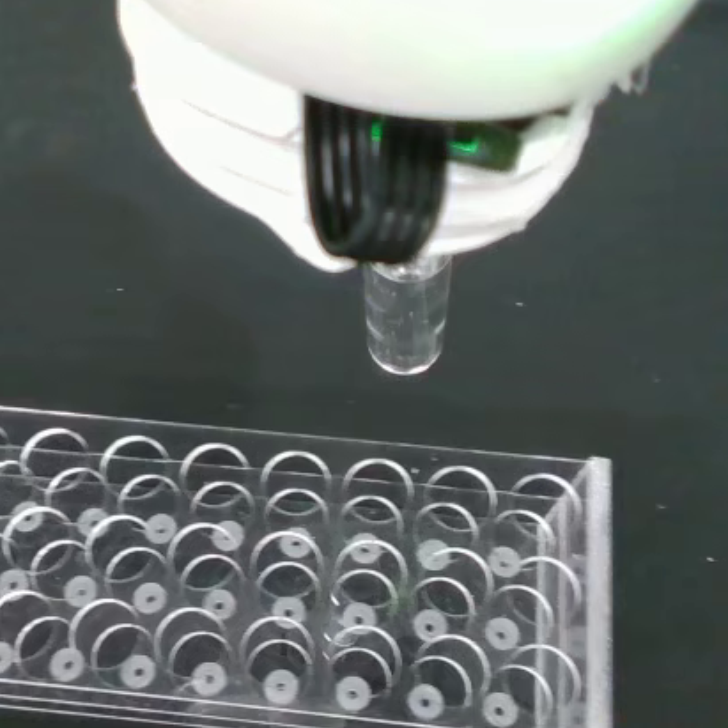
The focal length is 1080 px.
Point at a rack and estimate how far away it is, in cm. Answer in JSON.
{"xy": [172, 571], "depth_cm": 37.4}
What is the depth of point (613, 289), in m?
0.415
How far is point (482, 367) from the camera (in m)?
0.404
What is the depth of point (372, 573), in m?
0.373
